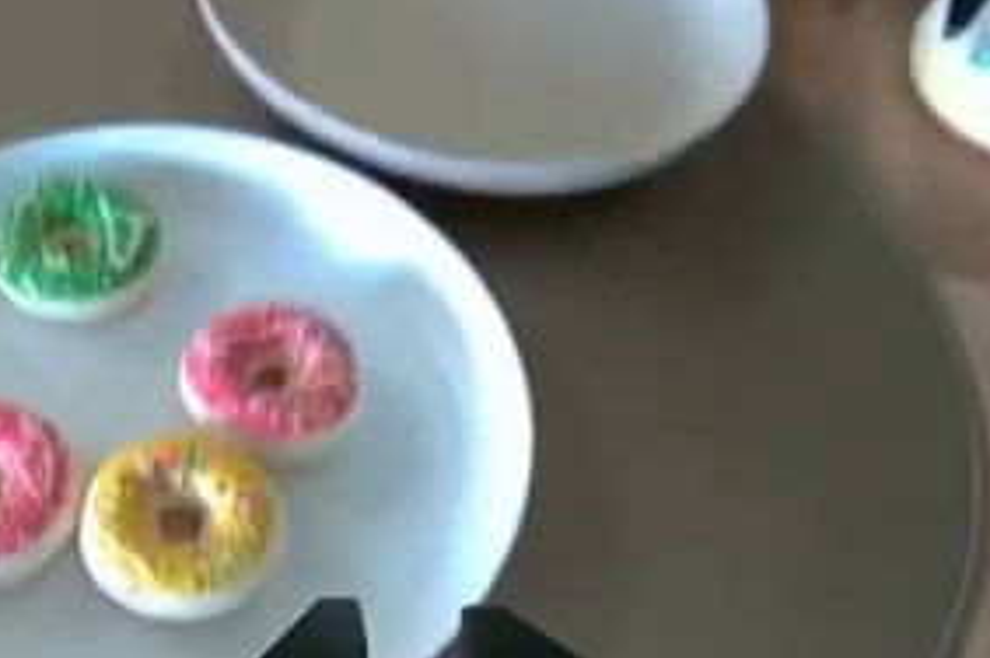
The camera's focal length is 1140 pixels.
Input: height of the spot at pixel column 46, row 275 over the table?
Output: 2.3 cm
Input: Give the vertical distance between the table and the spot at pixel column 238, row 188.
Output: 2.0 cm
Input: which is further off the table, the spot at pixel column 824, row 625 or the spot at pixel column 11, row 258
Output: The spot at pixel column 11, row 258
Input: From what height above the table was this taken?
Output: 27.1 cm
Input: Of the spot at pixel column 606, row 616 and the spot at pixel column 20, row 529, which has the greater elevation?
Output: The spot at pixel column 20, row 529
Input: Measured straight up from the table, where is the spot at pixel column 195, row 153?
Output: 2.5 cm
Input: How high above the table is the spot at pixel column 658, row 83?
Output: 1.7 cm
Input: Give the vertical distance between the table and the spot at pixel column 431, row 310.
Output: 1.9 cm
